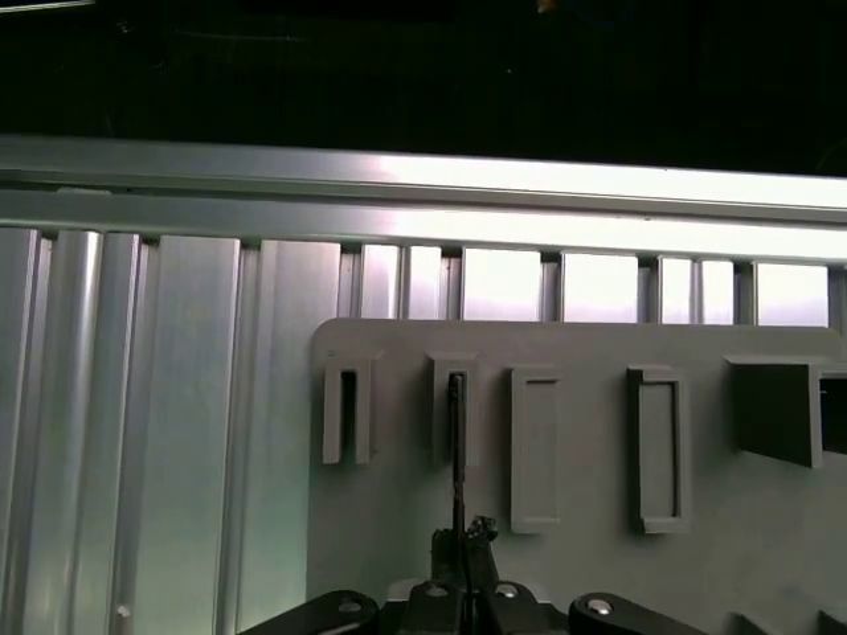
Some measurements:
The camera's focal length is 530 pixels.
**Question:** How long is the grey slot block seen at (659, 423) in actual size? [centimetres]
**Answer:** 5.9

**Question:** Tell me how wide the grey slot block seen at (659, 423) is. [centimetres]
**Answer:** 2.0

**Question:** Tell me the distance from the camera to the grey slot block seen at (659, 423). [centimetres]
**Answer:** 18.9

